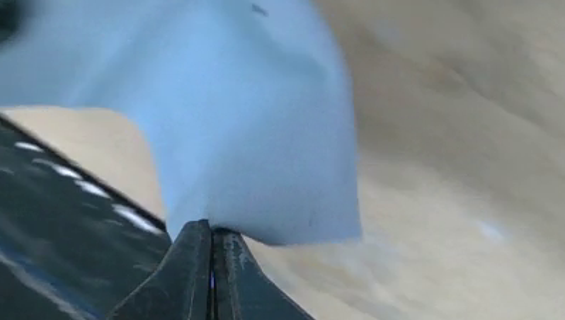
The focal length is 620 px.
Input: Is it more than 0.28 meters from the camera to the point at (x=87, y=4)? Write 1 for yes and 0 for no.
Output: 0
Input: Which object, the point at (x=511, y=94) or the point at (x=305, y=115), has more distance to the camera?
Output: point at (x=511, y=94)
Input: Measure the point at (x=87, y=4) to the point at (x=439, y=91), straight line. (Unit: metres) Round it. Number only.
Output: 0.11
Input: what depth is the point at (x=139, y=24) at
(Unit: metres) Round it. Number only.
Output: 0.14
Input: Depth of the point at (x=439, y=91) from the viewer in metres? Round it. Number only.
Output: 0.19
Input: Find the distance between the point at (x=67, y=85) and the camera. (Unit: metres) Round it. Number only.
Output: 0.14
